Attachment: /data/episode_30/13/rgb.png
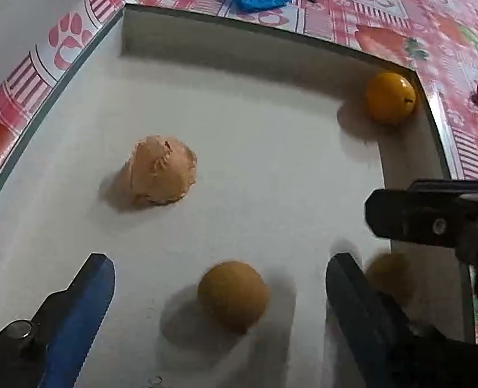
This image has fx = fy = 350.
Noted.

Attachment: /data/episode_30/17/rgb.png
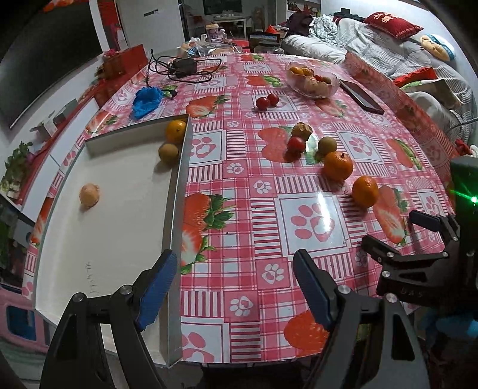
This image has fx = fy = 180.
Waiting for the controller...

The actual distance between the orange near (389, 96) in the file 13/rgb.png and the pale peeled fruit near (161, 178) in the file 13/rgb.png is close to 145 mm.
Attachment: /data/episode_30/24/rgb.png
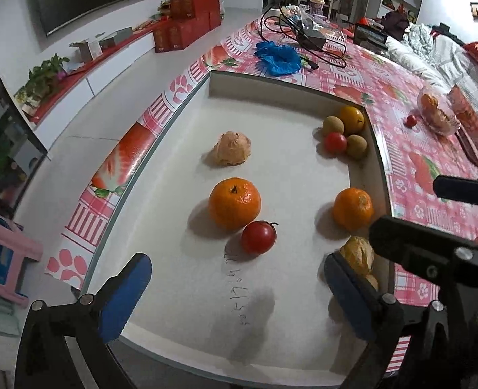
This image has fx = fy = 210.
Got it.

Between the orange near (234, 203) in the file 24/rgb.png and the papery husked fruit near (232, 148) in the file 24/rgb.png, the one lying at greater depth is the papery husked fruit.
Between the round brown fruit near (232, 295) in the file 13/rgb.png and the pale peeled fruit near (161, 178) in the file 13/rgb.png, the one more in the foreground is the round brown fruit.
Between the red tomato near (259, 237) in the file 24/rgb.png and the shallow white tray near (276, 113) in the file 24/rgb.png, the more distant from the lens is the shallow white tray.
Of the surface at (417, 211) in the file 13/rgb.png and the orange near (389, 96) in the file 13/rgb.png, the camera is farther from the orange near (389, 96) in the file 13/rgb.png.
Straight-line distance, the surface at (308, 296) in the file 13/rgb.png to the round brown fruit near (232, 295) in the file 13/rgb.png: 45 mm.
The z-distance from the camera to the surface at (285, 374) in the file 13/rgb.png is 127 mm.
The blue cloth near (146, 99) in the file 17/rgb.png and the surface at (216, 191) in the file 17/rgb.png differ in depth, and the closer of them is the surface at (216, 191) in the file 17/rgb.png.
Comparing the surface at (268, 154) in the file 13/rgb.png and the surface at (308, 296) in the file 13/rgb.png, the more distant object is the surface at (268, 154) in the file 13/rgb.png.
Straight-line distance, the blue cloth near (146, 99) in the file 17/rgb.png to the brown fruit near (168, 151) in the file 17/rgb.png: 238 mm.
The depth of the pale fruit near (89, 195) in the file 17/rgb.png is 184 mm.
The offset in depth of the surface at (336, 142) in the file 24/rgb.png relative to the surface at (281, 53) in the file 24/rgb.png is -119 mm.
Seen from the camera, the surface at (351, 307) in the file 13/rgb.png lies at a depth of 94 mm.
